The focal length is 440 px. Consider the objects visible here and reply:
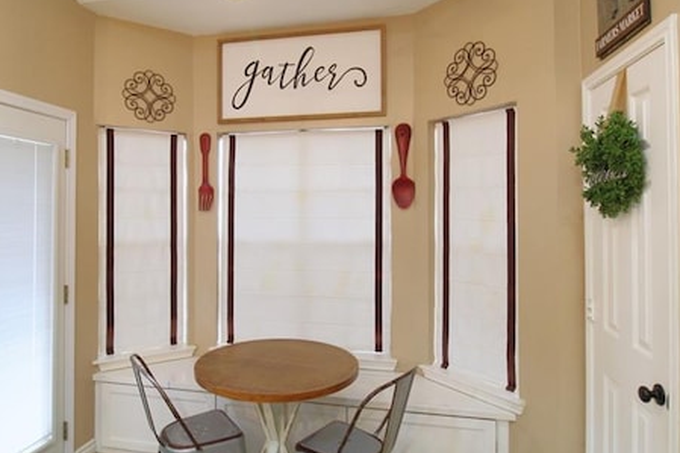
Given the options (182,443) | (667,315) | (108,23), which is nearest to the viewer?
(667,315)

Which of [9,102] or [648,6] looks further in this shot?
[9,102]

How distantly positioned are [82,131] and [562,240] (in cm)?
273

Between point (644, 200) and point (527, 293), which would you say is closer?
point (644, 200)

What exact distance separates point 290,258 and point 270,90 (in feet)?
3.73

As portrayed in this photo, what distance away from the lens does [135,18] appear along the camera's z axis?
2694 millimetres

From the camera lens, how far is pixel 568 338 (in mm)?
2218

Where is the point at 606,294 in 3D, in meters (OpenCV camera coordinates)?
(1.10, 0.28, 1.99)

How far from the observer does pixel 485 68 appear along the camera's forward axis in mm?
2457

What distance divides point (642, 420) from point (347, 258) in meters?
1.64

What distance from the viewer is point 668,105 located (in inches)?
60.3

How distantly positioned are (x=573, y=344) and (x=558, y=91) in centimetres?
119

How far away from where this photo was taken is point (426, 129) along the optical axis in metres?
2.75

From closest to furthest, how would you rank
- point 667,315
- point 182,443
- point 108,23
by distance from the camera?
point 667,315 → point 182,443 → point 108,23

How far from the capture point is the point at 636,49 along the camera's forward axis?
5.56 feet

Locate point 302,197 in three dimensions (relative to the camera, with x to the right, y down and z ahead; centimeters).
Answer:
(-27, -20, 294)

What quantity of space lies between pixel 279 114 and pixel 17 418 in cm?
230

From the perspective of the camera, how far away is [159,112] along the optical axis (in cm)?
282

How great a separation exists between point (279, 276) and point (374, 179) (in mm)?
905

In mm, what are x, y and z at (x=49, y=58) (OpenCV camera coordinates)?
(-1644, -951, 2283)

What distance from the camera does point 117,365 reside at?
2688 mm

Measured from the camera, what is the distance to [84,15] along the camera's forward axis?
100 inches

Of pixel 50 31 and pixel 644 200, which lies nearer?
pixel 644 200
